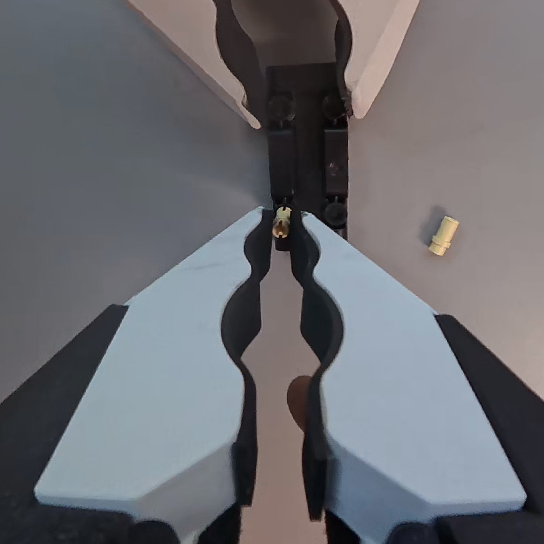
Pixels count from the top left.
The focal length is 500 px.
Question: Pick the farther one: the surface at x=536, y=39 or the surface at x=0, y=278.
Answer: the surface at x=0, y=278

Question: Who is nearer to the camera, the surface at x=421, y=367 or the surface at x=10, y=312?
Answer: the surface at x=421, y=367

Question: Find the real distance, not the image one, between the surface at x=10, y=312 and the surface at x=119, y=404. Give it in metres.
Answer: 0.132 m

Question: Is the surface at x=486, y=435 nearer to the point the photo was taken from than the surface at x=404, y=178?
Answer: yep

